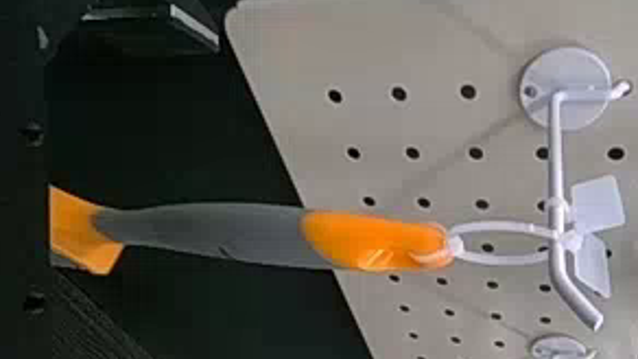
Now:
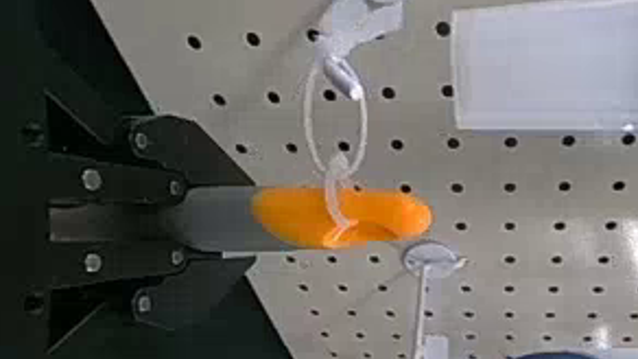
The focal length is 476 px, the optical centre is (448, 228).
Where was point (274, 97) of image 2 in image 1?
[424, 202]
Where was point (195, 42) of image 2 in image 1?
[355, 153]
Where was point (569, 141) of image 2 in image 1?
out of view
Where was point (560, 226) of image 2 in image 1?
out of view
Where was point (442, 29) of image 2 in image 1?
[615, 152]
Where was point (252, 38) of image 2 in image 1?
[411, 152]
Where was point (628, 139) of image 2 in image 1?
out of view
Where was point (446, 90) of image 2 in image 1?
hidden
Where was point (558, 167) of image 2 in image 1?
out of view
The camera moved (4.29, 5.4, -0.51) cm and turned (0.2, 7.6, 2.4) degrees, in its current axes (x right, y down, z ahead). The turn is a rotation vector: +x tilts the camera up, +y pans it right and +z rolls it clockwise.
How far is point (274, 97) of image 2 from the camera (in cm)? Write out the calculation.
Same point in image 1: (424, 202)
Lens distortion: small
With the camera's turn undone = (424, 202) rotated by (-0.2, -7.6, -2.4) degrees = (359, 206)
Shift in y = 206 − 97 = 109 px
Pixels from centre = 206 − 228 = -22 px
Depth = (focal length × move down − pixels from centre × move ahead) / shift = (476 × 5.4 − (-22) × (-0.51)) / 109 = (2570.4 − 11.22) / 109 = 2559.18 / 109 = 23.5 cm
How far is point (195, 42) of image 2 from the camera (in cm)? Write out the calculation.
Same point in image 1: (355, 153)
Lens distortion: small
With the camera's turn undone = (355, 153) rotated by (-0.2, -7.6, -2.4) degrees = (284, 157)
Shift in y = 157 − 42 = 115 px
Pixels from centre = 157 − 228 = -71 px
Depth = (focal length × move down − pixels from centre × move ahead) / shift = (476 × 5.4 − (-71) × (-0.51)) / 115 = (2570.4 − 36.21) / 115 = 2534.19 / 115 = 22.0 cm
